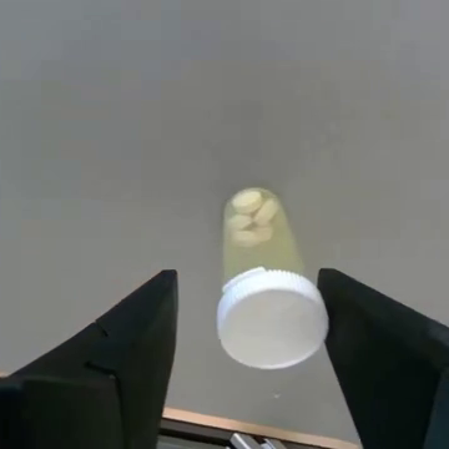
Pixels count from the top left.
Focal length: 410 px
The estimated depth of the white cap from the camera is 9 centimeters.
